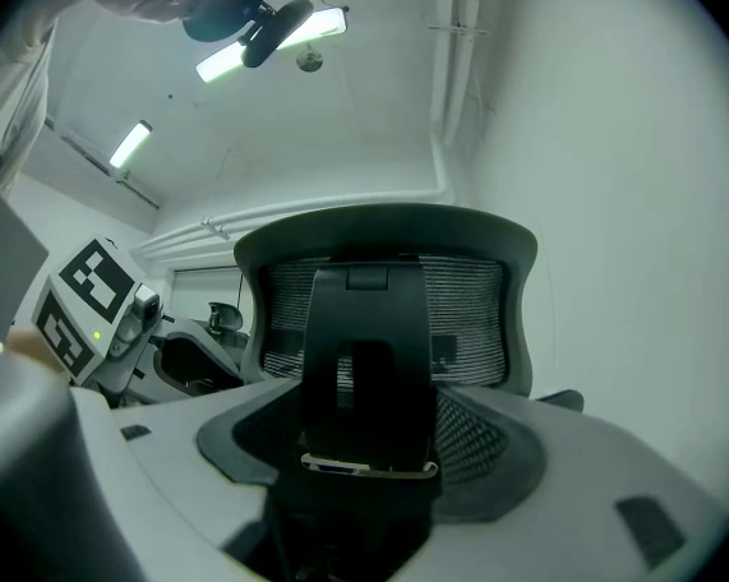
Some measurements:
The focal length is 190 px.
**From the camera's point of view, is point (378,300) more than 0.19 metres away?**
no

**Is point (275,144) farther from the camera than point (351,349), or is it the other way around?**
Point (275,144) is further away.

**distance from point (378,300) to point (220,277)?**
Estimated: 3.12 metres.

**Find the depth of point (220,277).**
2.39 metres from the camera.

